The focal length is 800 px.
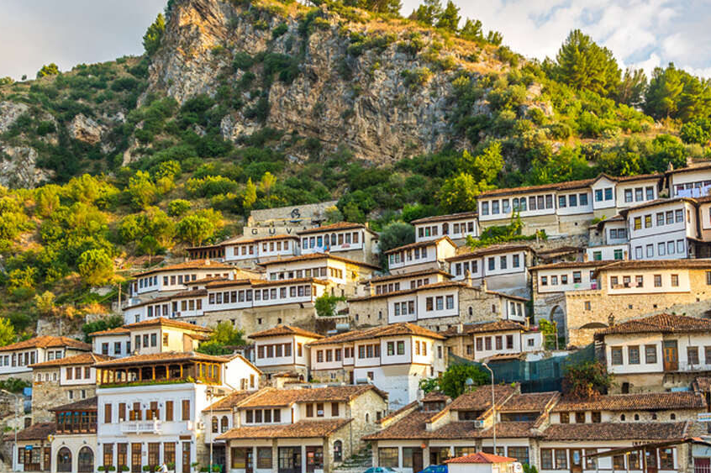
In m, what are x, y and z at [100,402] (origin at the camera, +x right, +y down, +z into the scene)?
(-15.04, 9.90, 48.55)

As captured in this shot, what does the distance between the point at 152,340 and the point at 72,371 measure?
5701mm

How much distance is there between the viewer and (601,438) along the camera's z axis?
33218mm

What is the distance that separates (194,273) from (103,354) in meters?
14.8

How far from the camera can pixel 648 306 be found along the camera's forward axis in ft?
158

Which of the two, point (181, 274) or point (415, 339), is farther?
point (181, 274)

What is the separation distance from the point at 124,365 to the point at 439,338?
18.8 m

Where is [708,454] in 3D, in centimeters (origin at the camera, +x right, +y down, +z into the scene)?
(991, 614, 2156)

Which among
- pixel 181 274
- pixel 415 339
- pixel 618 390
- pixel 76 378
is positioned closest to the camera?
pixel 618 390

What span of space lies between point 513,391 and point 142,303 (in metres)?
40.6

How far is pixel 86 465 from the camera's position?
48.5 m

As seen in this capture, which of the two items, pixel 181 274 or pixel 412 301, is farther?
pixel 181 274

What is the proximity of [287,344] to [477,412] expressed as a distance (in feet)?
59.4

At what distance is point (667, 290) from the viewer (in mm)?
48325

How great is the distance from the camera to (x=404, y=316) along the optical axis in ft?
183

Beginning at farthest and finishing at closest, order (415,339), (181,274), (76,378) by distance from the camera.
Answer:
(181,274) → (76,378) → (415,339)

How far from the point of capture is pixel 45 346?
63998 millimetres

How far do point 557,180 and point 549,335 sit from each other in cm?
3100

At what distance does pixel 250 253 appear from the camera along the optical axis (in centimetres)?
8041

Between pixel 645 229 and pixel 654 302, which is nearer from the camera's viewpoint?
pixel 654 302

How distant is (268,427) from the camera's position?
1669 inches

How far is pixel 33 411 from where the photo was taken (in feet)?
188

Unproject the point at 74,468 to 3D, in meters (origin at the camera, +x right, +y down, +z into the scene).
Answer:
(-16.66, 13.84, 48.71)
